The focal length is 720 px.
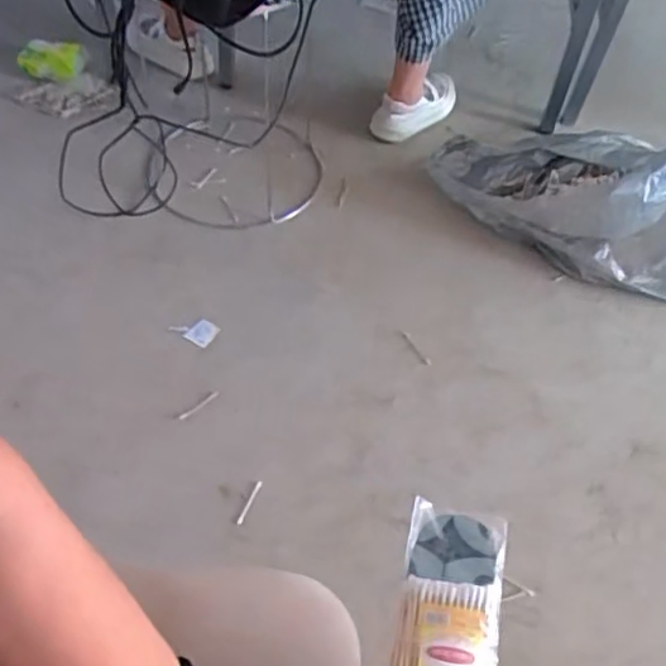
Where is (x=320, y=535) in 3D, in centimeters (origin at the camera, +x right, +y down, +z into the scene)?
(-1.8, 28.3, 99.2)

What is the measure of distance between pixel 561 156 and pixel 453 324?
448mm

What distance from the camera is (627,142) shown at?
1.416m

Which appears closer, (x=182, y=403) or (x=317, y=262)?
(x=182, y=403)

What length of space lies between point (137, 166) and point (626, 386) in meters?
0.995

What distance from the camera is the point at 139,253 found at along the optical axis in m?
1.298

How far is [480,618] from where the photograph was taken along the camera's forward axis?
0.433 meters

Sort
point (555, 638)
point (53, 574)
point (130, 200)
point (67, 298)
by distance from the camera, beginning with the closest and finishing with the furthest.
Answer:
point (53, 574) → point (555, 638) → point (67, 298) → point (130, 200)

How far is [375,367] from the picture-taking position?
118.5cm

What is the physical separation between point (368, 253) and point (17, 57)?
911 millimetres

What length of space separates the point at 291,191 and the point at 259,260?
25.8cm

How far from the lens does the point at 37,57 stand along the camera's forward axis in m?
1.559

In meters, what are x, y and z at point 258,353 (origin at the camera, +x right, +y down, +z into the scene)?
(-0.123, 0.035, 1.185)

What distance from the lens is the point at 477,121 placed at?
171.9 centimetres

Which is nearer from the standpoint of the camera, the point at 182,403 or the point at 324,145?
the point at 182,403

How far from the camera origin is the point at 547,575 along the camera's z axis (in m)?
0.992

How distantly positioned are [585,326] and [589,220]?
0.193 m

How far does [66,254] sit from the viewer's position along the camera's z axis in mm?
1325

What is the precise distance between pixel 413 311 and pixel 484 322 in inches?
4.91

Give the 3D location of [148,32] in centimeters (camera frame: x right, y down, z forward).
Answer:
(-40.7, -66.0, 161.6)

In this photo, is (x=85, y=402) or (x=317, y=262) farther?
(x=317, y=262)

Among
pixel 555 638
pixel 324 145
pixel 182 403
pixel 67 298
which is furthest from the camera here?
pixel 324 145

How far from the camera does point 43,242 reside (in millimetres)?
1348
